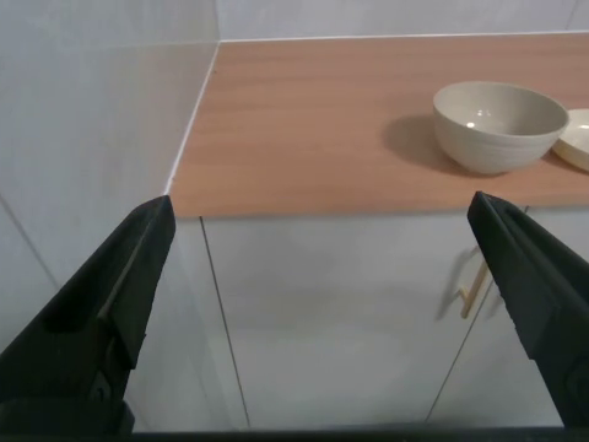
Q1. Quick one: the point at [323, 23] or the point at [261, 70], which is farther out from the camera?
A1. the point at [323, 23]

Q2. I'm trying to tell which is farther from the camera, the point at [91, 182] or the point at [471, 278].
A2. the point at [471, 278]

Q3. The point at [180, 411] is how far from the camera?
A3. roughly 48.9 centimetres

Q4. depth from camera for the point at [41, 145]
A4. roughly 21.9 centimetres

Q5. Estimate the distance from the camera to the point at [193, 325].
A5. roughly 54.5 centimetres

